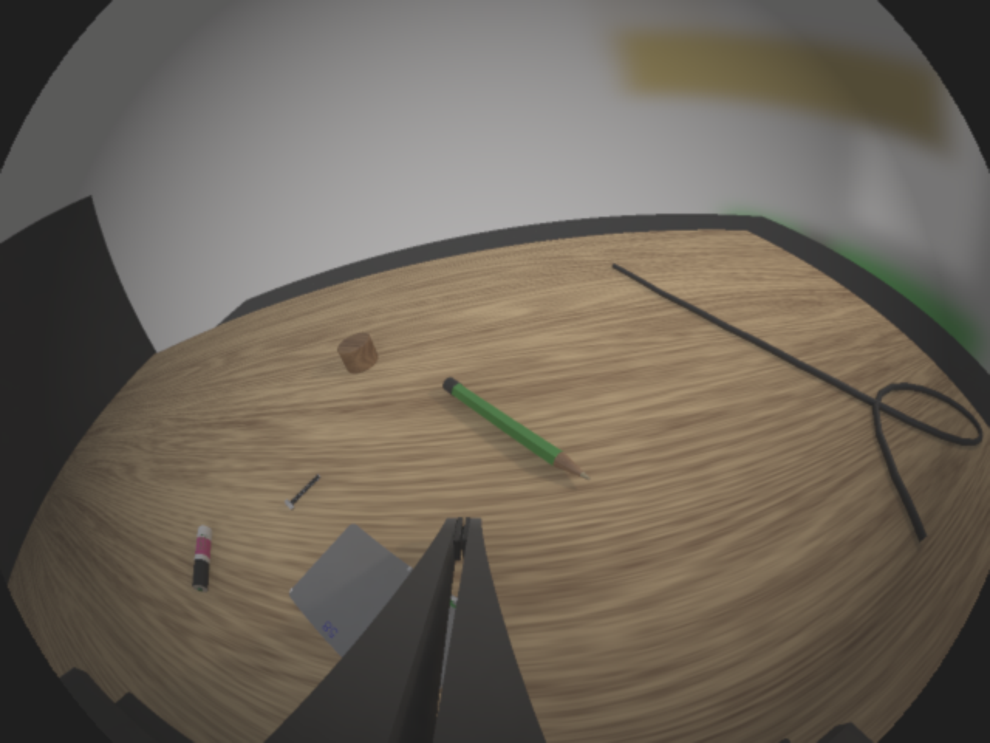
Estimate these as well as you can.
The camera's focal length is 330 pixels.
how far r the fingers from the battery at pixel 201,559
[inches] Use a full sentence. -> Measured from the fingertips, the battery at pixel 201,559 is 6.6 in away.
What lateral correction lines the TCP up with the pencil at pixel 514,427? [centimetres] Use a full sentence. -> The left-right offset of the pencil at pixel 514,427 with respect to the end effector is 2.4 cm to the right.
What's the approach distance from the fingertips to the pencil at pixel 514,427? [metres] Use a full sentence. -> The approach depth from the fingertips to the pencil at pixel 514,427 is about 0.042 m.
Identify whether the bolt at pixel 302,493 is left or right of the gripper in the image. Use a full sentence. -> In the photo, the bolt at pixel 302,493 is found to the left of the gripper.
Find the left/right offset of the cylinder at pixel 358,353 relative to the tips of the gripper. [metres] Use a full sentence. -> The left/right displacement of the cylinder at pixel 358,353 relative to the tool tip is 0.093 m to the left.
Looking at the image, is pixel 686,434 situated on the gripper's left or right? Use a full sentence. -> With respect to the fingers, pixel 686,434 is located on the right.
